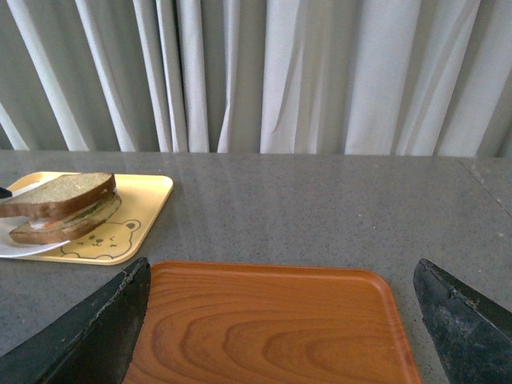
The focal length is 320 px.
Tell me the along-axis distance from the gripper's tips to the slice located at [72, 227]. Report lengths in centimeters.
28.2cm more.
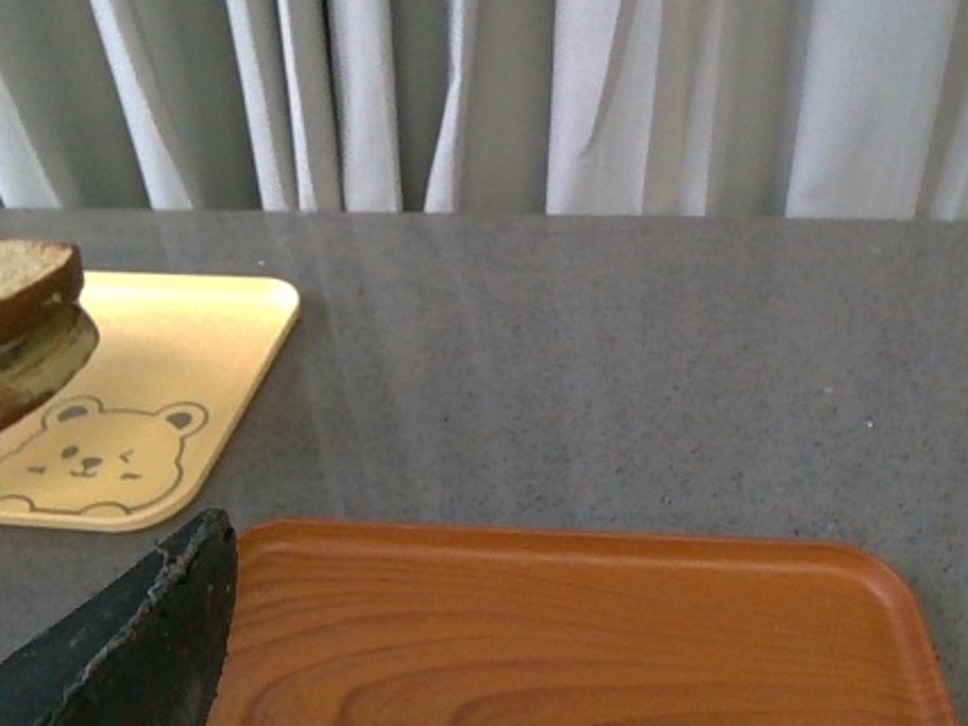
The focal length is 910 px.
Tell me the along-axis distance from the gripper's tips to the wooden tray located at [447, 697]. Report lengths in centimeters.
15.6cm more.
